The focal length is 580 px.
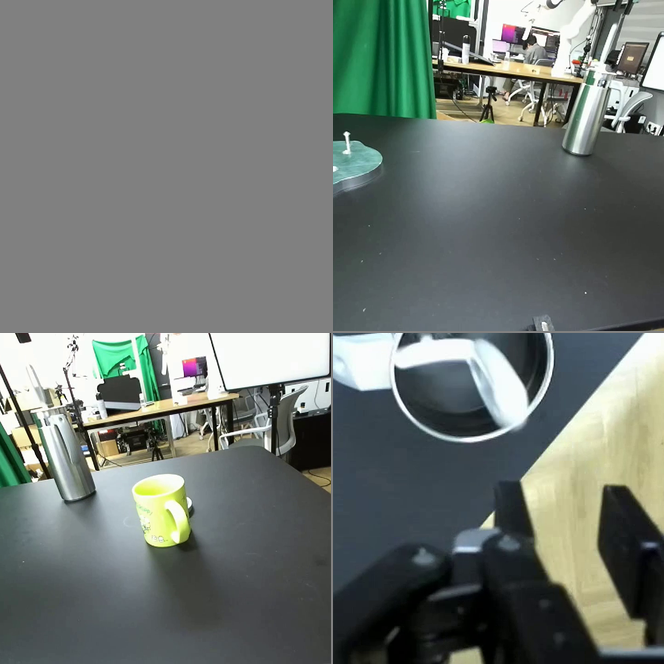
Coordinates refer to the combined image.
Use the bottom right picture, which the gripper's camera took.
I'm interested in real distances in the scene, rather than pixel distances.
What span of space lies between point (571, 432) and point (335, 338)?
1189 mm

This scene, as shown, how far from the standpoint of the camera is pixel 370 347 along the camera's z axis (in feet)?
0.941

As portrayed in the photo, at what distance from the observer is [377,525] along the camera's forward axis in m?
0.589

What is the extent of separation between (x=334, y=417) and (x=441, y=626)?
436 mm

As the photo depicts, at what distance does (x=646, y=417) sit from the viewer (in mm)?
1477

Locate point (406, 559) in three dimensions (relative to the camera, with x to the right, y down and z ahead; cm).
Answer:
(-1.9, 1.2, 11.9)

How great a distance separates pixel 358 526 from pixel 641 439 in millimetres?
1068

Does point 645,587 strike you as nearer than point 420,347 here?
Yes

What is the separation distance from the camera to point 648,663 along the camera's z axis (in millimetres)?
98

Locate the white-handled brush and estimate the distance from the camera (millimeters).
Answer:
(498, 382), 296 millimeters

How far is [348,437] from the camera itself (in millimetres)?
534

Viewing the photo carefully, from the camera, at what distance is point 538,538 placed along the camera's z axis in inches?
62.39

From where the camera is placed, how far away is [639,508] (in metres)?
0.153

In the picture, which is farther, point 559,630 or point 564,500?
point 564,500

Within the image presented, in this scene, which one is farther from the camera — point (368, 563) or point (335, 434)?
point (368, 563)

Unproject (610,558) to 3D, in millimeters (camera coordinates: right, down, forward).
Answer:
(32, 17, 171)

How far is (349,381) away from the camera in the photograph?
292 mm
